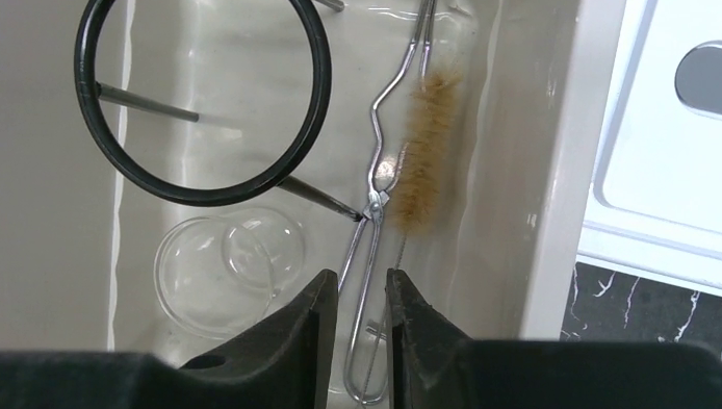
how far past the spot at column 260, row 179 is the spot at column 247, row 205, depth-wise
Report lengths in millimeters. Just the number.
131
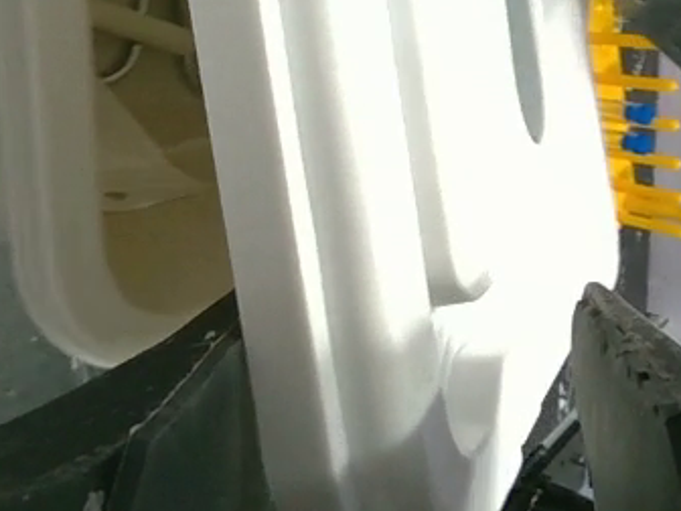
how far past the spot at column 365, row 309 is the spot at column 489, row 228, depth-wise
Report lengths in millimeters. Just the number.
38
